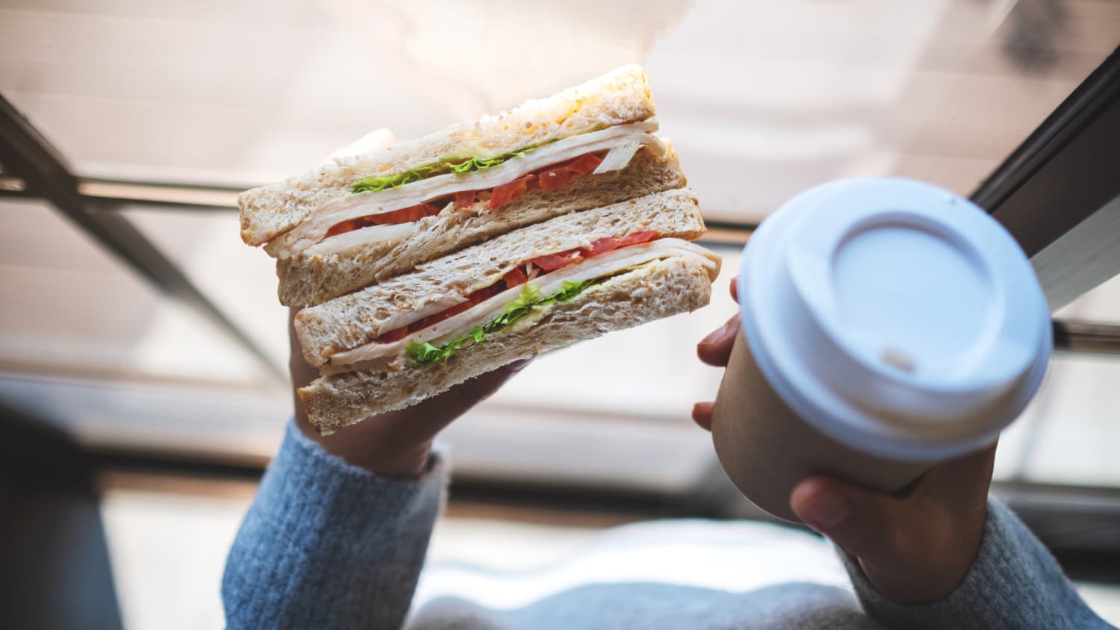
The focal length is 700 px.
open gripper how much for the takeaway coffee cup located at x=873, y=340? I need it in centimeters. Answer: 8.8 centimeters
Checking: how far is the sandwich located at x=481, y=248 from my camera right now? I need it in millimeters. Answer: 245 millimeters
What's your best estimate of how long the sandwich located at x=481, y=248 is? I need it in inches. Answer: 5.6 inches
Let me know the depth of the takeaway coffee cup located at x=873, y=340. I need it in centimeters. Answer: 16.4 centimeters
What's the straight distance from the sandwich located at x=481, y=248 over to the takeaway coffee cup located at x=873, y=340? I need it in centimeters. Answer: 13.3 centimeters
